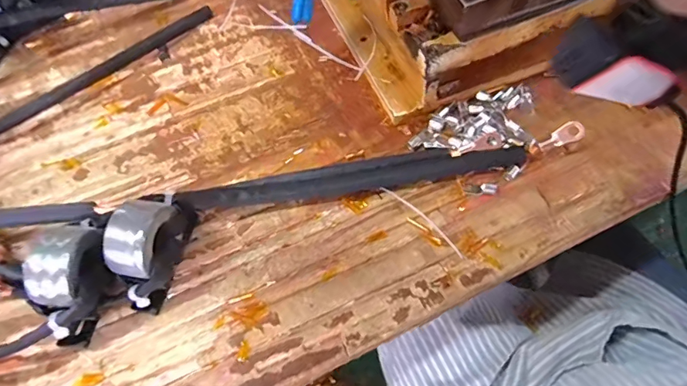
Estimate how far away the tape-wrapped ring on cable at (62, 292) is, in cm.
37.2
